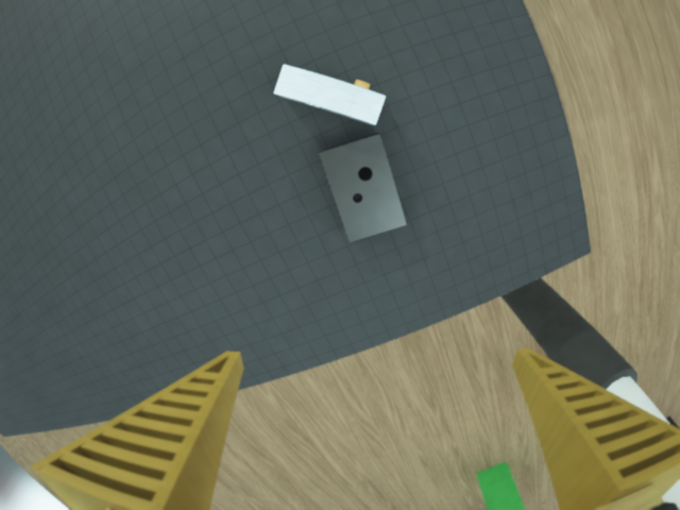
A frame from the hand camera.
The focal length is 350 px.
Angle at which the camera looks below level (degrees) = 69
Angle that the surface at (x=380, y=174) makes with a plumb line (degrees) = 90
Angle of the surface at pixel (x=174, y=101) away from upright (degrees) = 90
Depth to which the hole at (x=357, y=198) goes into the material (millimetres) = 11
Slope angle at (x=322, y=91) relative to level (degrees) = 0
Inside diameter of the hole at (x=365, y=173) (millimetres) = 11
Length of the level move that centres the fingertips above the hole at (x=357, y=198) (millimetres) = 7
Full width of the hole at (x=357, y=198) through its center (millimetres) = 7
